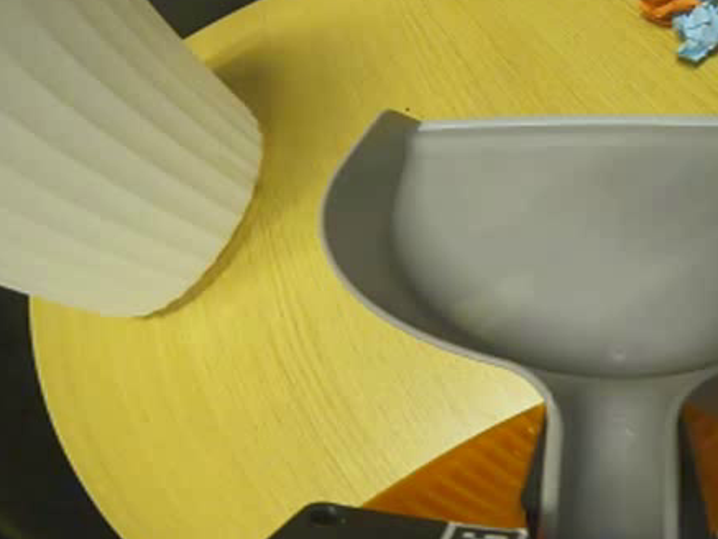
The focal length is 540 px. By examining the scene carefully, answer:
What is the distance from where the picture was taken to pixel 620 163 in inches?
6.97

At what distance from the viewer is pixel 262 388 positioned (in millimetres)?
266

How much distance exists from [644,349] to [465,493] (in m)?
0.088

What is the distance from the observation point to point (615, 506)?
0.097 m

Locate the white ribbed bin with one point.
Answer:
(43, 127)

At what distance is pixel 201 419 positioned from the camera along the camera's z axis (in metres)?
0.279

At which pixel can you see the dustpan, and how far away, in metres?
(618,234), 0.167 metres

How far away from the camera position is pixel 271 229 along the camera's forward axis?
31.8 centimetres

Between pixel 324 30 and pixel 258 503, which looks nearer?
pixel 258 503

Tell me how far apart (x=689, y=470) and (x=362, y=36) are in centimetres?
40.6

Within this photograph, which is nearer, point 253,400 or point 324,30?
point 253,400

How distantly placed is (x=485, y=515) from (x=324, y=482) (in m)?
0.151

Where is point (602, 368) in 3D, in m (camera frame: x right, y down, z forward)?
(0.073, 0.037, 0.148)

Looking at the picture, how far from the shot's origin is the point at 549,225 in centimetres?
18.0

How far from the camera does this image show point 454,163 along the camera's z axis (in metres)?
0.208

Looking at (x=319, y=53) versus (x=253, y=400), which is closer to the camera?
(x=253, y=400)

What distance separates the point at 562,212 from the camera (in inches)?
7.09

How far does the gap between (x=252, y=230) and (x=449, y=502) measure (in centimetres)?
25.7

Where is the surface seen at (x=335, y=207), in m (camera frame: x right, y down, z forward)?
(-0.009, -0.023, 0.182)
